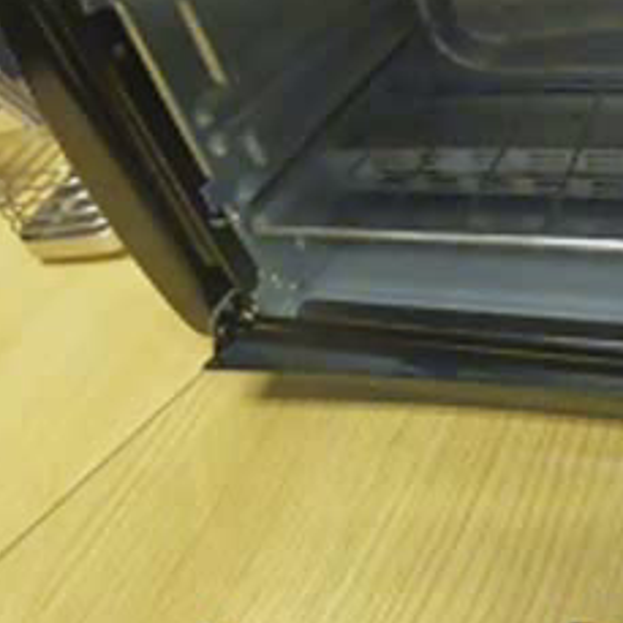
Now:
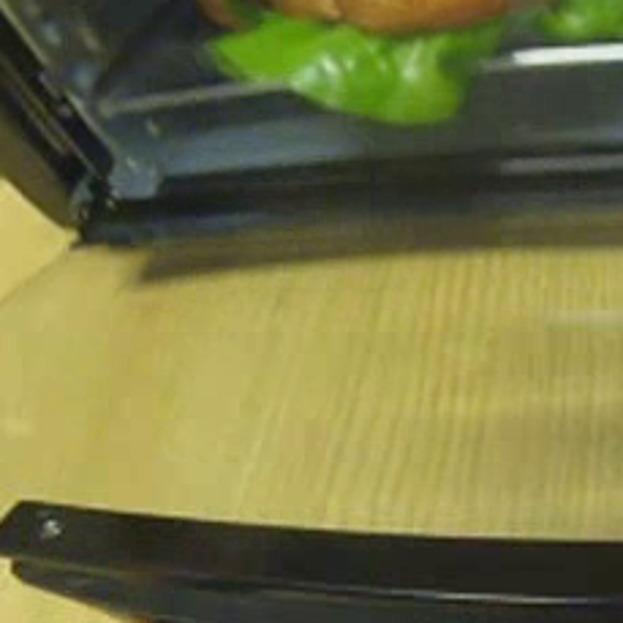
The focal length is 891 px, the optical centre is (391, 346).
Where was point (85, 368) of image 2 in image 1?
[195, 475]
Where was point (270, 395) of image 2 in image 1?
[371, 530]
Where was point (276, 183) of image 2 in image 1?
[412, 324]
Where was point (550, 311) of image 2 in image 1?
out of view
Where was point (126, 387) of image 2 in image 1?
[232, 496]
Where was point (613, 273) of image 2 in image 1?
out of view
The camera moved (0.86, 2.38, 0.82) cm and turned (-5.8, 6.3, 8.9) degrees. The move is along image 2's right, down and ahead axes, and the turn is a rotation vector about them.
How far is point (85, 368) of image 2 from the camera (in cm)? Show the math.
Match in image 1: (195, 475)
Lens distortion: too large to triangulate
Depth by eye ≈ 30.0 cm
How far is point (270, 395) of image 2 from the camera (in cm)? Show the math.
Match in image 1: (371, 530)
Lens distortion: too large to triangulate
Depth by eye ≈ 27.2 cm
